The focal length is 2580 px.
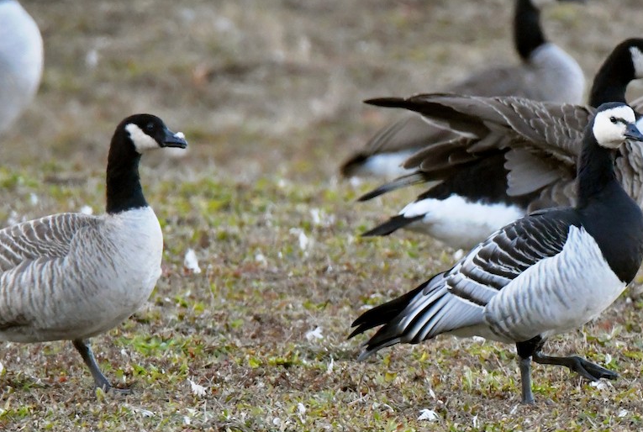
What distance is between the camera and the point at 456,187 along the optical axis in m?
16.0

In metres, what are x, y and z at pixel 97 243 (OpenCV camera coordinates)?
(-1.12, 0.14, 12.87)

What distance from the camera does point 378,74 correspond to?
1177 inches

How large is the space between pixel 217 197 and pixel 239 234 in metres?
2.30

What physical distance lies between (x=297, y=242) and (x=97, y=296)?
573 cm

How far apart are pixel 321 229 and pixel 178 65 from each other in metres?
11.7

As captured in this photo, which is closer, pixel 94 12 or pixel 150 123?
pixel 150 123

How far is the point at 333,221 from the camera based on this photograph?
63.5ft

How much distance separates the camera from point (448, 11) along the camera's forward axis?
109 feet

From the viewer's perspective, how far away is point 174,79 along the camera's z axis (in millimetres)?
29844

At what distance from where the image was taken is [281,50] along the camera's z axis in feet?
103

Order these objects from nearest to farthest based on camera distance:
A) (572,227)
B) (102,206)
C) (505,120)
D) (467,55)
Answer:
(572,227)
(505,120)
(102,206)
(467,55)

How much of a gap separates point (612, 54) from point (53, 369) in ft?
14.8

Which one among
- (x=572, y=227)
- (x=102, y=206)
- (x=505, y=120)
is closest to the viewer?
(x=572, y=227)

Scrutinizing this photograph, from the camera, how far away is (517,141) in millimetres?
15536

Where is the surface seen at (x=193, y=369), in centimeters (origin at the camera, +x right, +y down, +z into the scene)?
(-69, 82, 1389)

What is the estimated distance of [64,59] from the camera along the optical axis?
30.5m

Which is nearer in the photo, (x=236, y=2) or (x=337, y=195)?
(x=337, y=195)

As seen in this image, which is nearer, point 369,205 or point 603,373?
point 603,373

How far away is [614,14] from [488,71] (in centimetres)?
936

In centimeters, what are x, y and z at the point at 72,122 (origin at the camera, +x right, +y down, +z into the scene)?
(-265, -100, 2760)

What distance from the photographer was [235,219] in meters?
19.4

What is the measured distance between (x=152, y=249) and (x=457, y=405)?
1.75 meters
